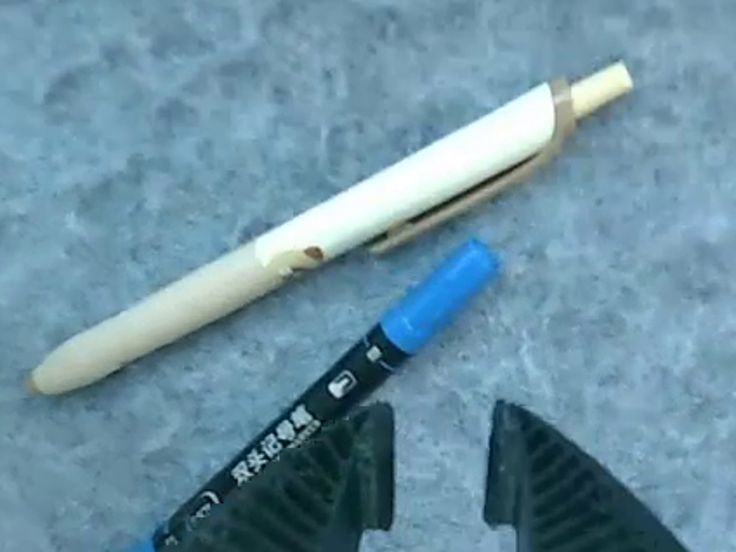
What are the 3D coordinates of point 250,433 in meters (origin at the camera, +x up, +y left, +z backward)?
(-0.035, 0.026, -0.179)

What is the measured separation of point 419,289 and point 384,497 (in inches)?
1.75

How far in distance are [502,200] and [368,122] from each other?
31mm

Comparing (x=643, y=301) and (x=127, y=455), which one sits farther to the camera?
(x=127, y=455)

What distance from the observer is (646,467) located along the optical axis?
0.156 metres

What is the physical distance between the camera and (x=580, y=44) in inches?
5.60

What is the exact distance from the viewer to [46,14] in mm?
170

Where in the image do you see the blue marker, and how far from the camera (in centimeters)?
(348, 379), 15.9 centimeters

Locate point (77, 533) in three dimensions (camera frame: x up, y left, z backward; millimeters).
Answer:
(-62, 70, -198)

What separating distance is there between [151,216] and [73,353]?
1.35 inches

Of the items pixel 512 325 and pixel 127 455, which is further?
pixel 127 455

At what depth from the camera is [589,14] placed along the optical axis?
14.1cm

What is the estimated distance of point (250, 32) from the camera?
0.521 feet

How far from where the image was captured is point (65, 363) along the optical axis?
0.178 m

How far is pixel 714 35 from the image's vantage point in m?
0.136

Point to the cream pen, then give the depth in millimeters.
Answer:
(363, 212), 151 millimeters

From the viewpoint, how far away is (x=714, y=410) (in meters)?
0.150

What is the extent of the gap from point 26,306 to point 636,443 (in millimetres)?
138

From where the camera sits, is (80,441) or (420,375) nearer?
(420,375)
